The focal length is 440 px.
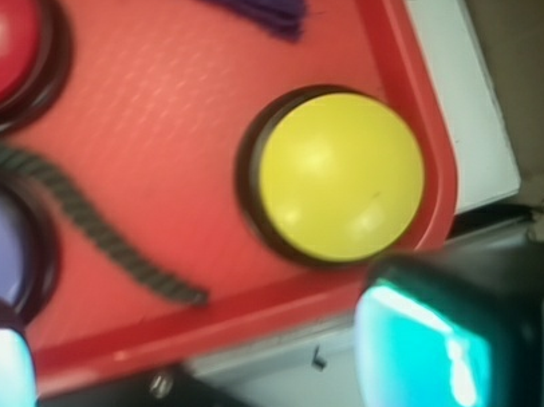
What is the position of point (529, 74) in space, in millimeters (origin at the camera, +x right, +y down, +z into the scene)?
(123, -61, 218)

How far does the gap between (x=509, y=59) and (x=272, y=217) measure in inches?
5.70

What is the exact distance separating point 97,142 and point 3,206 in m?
0.052

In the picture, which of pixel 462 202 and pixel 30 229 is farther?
pixel 462 202

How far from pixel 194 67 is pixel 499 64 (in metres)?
0.153

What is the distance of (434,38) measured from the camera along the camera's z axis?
0.765 ft

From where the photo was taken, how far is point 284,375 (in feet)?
0.729

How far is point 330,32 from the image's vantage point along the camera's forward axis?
219 mm

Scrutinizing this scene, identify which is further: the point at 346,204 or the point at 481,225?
the point at 481,225

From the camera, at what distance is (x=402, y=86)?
0.702 feet

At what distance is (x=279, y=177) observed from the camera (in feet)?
0.605

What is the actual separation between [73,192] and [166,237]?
5.0 centimetres

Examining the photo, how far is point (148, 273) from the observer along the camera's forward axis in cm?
20.8

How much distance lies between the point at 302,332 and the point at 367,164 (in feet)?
0.291

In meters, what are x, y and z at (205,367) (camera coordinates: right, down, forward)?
(-0.031, 0.079, 0.214)

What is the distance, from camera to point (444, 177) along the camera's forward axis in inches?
8.39

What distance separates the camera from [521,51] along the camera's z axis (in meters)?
0.217

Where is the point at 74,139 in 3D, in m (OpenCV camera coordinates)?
(-0.094, -0.030, 0.200)

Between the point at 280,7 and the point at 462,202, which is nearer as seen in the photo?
the point at 280,7

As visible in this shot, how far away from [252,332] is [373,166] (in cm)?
9.0

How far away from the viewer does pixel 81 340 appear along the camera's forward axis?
203 mm
